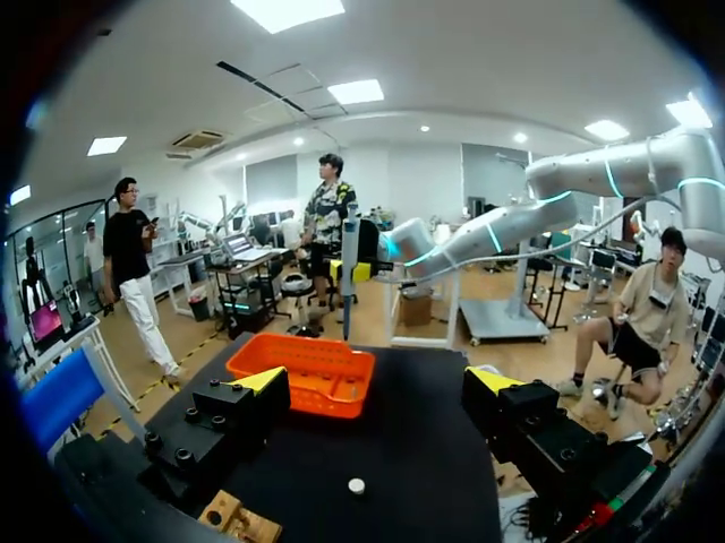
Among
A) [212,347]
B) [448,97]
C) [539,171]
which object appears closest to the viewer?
[539,171]

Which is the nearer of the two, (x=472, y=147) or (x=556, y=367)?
(x=556, y=367)

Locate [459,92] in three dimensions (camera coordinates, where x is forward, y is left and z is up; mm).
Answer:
(2182, -1086, 2401)

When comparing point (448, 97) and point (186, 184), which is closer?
point (448, 97)

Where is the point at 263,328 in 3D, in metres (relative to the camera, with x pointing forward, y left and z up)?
(2.264, 1.128, -0.480)

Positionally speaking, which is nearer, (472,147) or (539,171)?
(539,171)

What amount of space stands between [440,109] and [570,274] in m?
3.47

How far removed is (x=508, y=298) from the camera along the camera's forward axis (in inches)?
110.52

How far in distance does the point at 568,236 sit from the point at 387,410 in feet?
7.45

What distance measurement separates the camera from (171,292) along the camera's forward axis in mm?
2412

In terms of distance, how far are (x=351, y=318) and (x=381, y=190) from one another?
3317 millimetres

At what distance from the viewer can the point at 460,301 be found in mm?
2496

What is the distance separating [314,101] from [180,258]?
274.1 centimetres

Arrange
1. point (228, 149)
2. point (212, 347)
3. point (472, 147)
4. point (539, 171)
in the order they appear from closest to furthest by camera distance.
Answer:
point (539, 171)
point (212, 347)
point (228, 149)
point (472, 147)

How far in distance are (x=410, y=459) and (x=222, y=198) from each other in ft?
10.33

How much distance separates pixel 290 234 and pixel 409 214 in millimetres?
2476

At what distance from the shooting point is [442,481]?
260 mm

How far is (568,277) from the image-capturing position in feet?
10.46

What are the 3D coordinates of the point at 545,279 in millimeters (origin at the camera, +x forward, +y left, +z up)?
(3160, -2773, 34)

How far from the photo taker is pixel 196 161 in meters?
3.49

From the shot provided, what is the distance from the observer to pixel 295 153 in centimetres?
479.5

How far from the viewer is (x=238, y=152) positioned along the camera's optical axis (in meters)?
3.73

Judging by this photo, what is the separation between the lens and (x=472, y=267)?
165.83 inches
